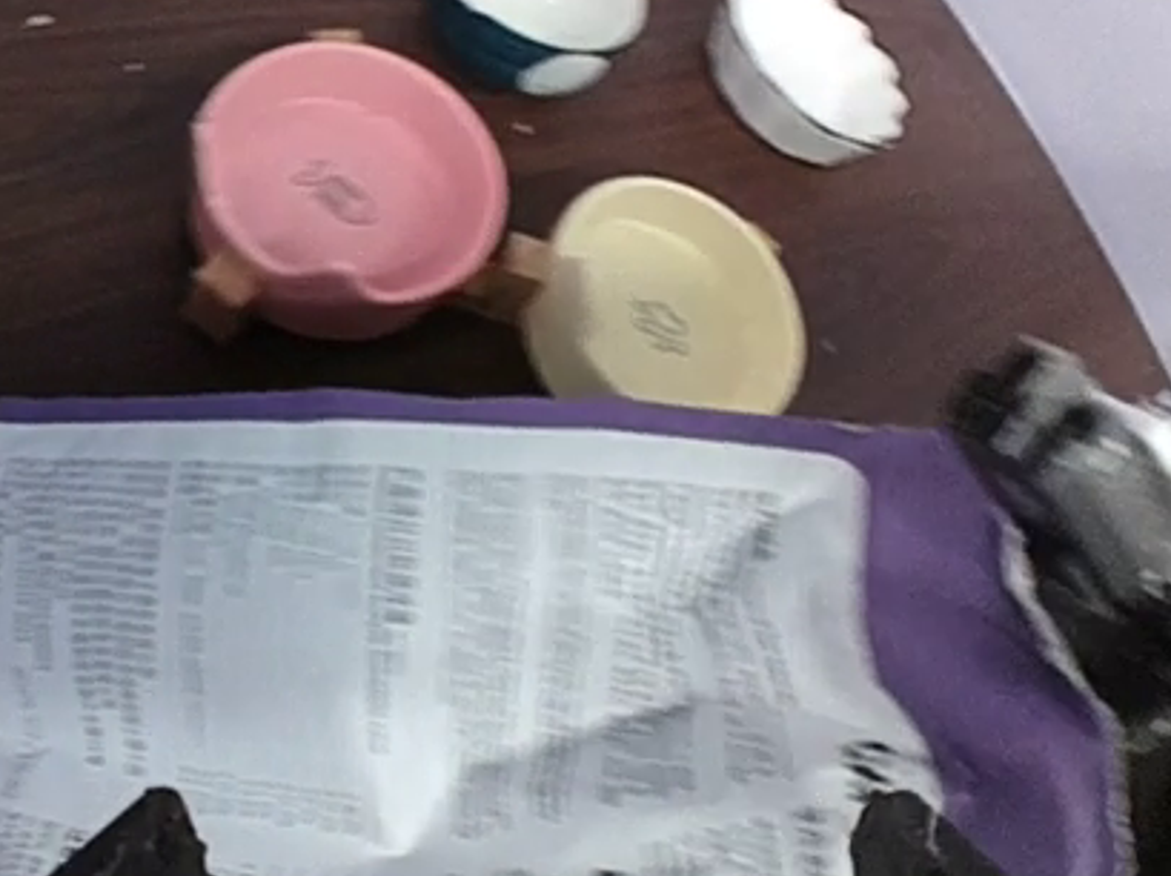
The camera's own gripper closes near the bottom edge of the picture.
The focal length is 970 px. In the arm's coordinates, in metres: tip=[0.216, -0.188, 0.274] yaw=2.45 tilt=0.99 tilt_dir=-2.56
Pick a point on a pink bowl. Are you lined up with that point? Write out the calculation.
Pink bowl: at (353, 181)
Going straight down, the gripper lands at: (293, 831)
Gap right in the picture ≈ 0.017 m
Gap up in the picture ≈ 0.261 m
Picture right, in the arm's axes = (cos(yaw), sin(yaw)) = (cos(2.45), sin(2.45)) = (-0.770, 0.638)
Picture up, in the arm's axes = (-sin(yaw), cos(yaw)) = (-0.638, -0.770)
Move = gap right × picture right + gap up × picture up = 0.017 × (-0.770, 0.638) + 0.261 × (-0.638, -0.770) = (-0.180, -0.190) m
Goal = tip + move = (0.216, -0.188) + (-0.180, -0.190) = (0.036, -0.378) m
Length of the move = √((-0.180)² + (-0.190)²) = 0.262 m
Lined up (within 0.02 m)? 0.262 ≥ 0.02, so no
